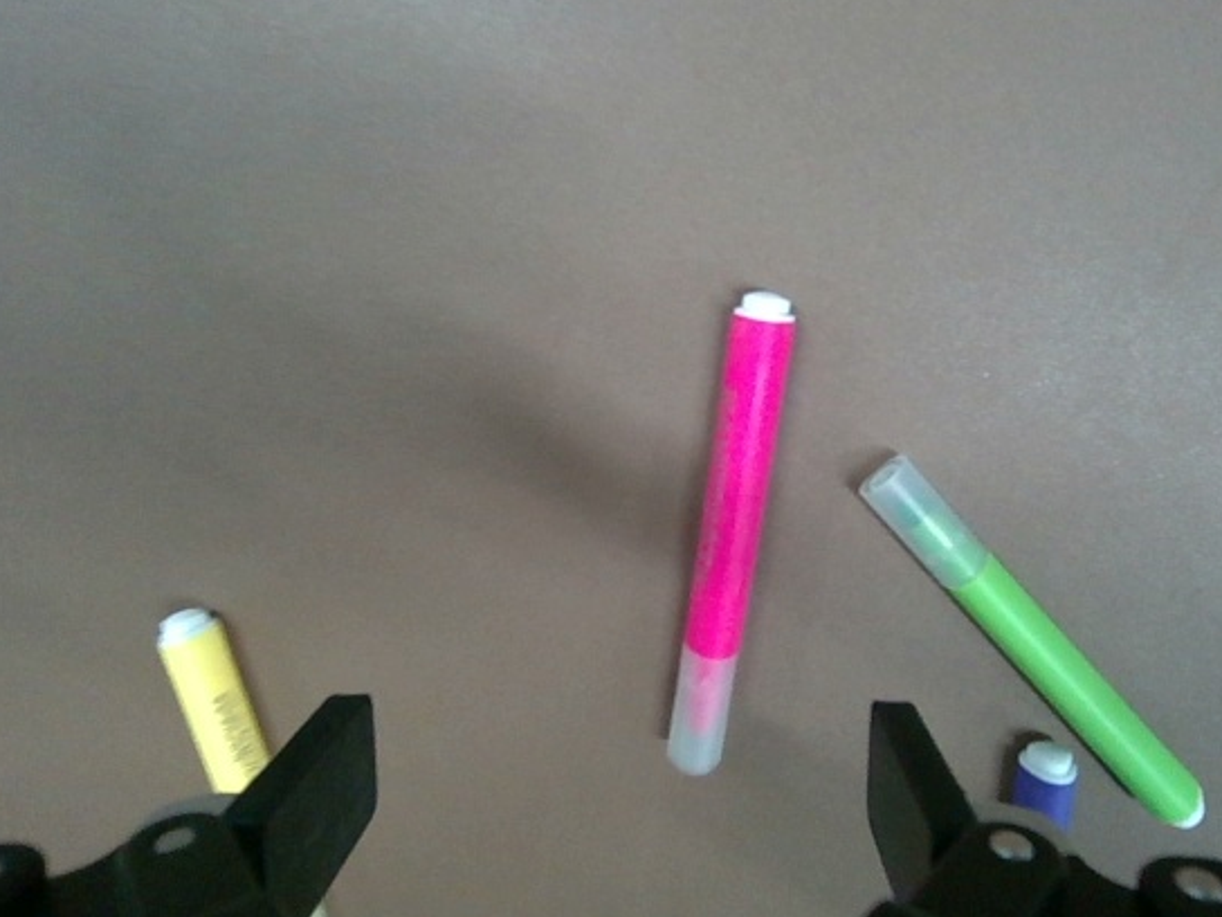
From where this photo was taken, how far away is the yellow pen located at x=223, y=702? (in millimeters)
Roughly 248 millimeters.

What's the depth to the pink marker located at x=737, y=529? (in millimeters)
Its depth is about 225 millimeters.

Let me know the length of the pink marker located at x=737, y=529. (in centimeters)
About 13 centimeters, I think.

